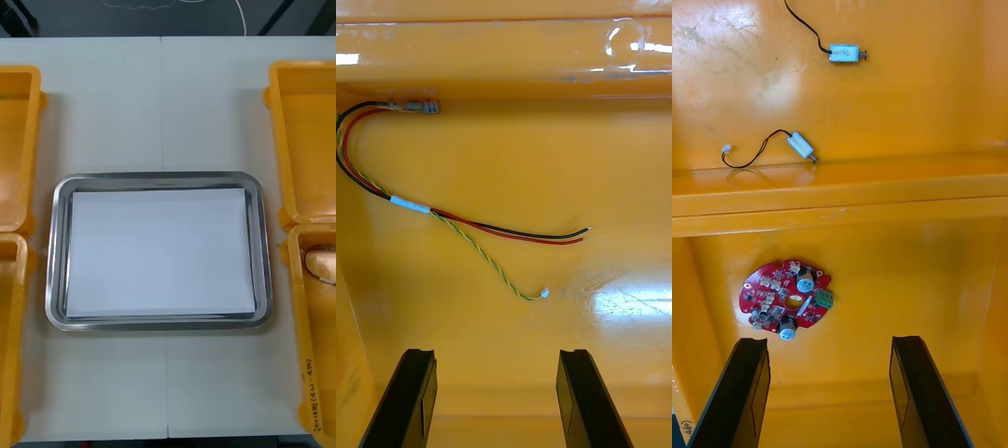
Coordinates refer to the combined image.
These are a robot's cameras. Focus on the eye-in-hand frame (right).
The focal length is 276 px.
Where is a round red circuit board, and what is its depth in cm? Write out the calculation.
Location: (787, 296)
Edges: (749, 323), (823, 270)
Span in the image = sqrt((823 - 749)^2 + (323 - 270)^2) = 91 px
Real span: about 9.5 cm
Depth = focal length * real span / span in the image = 276 * 9.5 / 91 = 28.8 cm
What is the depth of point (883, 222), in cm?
18.9
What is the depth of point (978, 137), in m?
0.23
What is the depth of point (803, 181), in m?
0.19
